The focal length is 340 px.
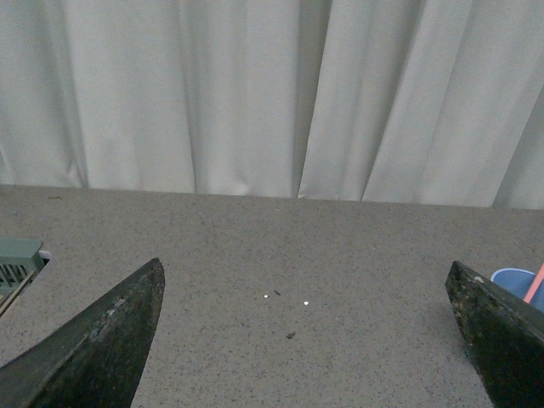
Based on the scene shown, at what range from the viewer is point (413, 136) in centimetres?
58.0

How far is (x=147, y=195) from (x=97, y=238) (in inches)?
5.44

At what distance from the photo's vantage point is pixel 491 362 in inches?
3.17

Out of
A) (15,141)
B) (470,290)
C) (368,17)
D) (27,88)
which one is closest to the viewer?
(470,290)

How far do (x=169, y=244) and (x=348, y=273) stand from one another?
0.907 ft

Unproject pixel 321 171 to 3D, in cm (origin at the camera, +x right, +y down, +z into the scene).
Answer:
(9.2, -7.0, 63.1)

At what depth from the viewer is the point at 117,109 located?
568 millimetres

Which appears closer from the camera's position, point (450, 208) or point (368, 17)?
point (368, 17)

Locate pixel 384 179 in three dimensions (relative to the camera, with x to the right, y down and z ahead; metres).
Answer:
(0.210, -0.055, 0.632)

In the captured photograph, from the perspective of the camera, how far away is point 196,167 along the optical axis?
2.123 feet

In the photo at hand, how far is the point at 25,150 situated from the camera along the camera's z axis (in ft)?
2.02

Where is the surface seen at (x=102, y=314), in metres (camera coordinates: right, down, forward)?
(-0.037, 0.023, 0.073)

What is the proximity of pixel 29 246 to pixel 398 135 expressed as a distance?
0.60 meters

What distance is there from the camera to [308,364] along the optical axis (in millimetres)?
374

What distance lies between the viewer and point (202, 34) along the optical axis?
0.52 metres

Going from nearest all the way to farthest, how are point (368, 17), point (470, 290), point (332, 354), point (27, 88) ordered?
point (470, 290)
point (332, 354)
point (368, 17)
point (27, 88)

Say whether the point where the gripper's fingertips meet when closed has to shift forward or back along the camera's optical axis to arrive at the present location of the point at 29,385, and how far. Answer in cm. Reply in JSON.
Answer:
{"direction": "back", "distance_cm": 4.5}

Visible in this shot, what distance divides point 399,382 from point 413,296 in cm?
13.6

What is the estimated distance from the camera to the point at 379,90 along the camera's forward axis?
555 millimetres

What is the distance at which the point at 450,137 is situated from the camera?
595 mm

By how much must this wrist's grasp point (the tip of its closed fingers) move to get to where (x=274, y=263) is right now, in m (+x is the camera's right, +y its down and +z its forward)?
(-0.006, 0.063, 0.404)

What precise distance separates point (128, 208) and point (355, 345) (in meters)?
0.44

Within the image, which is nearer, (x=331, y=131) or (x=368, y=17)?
(x=368, y=17)

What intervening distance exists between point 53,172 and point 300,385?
0.59 metres

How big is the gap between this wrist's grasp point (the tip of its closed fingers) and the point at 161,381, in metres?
0.32

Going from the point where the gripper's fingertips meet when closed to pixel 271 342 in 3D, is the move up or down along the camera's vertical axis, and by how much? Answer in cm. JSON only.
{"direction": "down", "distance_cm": 13.7}
